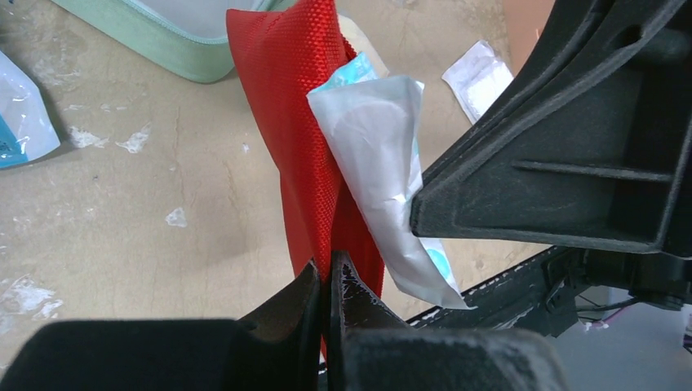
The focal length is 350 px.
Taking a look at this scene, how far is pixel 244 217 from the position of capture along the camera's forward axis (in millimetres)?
320

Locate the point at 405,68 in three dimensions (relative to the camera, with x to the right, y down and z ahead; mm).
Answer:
(61, -149, 399)

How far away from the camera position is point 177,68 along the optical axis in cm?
27.8

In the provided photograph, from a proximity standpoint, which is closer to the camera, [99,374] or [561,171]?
[99,374]

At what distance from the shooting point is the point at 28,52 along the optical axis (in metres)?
0.253

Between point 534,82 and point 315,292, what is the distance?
0.316 ft

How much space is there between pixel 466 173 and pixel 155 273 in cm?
27.9

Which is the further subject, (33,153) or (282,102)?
(33,153)

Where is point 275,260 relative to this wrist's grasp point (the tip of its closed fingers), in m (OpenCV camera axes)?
(-0.064, 0.033, 0.185)

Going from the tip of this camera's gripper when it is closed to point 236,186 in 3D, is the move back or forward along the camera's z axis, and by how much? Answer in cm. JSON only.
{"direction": "forward", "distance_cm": 16.9}

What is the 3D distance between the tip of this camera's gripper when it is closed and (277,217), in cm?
19.6

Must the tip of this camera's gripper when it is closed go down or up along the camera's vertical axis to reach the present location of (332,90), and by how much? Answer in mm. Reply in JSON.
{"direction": "up", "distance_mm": 54}

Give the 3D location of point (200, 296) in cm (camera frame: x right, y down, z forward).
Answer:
(-13.1, 8.5, 30.4)

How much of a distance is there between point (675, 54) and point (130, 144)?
1.070ft

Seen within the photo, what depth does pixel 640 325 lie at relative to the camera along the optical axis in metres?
0.607

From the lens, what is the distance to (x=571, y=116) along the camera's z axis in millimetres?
107

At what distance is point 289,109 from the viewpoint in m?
0.111

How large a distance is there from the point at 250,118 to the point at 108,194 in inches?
5.15

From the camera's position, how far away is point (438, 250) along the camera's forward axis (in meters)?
0.112

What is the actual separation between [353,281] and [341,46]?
7.0 cm

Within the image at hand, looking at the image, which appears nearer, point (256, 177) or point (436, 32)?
point (256, 177)

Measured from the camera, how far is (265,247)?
1.079 ft

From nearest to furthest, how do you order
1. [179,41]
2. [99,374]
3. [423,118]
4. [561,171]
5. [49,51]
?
[99,374]
[561,171]
[179,41]
[49,51]
[423,118]

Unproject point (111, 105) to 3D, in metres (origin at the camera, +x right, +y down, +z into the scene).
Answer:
(-0.190, -0.074, 0.275)

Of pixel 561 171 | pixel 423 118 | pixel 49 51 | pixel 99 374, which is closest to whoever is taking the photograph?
pixel 99 374

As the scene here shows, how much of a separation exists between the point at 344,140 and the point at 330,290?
4.7 centimetres

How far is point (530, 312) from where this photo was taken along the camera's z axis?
0.479 metres
